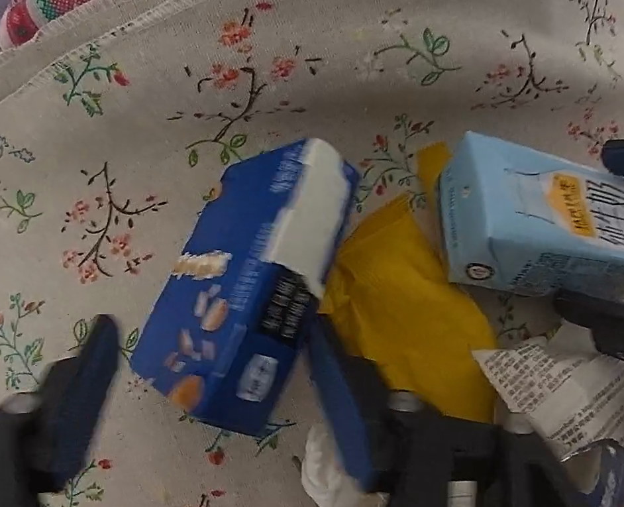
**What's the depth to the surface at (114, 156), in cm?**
16.6 centimeters

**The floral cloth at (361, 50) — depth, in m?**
0.134 meters

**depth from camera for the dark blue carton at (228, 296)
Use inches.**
4.5 inches

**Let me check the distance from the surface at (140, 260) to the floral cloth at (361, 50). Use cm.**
12.8 centimeters

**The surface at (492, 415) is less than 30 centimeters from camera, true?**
Yes

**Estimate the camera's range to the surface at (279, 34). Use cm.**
12.6 centimeters

